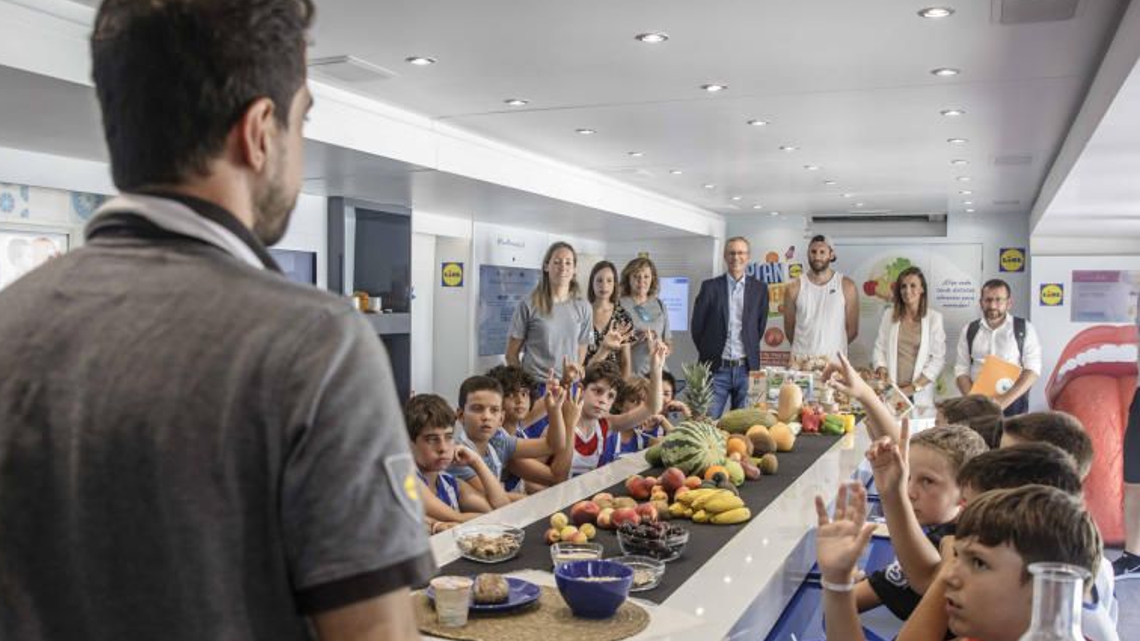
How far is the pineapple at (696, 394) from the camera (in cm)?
617.8
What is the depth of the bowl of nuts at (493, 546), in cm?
265.2
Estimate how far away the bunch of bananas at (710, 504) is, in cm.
331.1
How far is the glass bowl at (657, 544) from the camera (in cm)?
272.7
